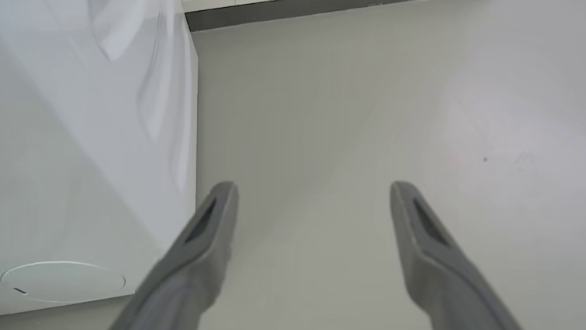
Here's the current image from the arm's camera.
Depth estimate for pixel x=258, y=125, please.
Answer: 0.660 metres
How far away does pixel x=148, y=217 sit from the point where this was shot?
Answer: 0.348 metres
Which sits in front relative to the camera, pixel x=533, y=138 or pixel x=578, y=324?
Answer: Pixel x=578, y=324
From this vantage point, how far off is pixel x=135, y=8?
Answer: 0.423 metres
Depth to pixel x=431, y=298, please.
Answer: 0.083 metres
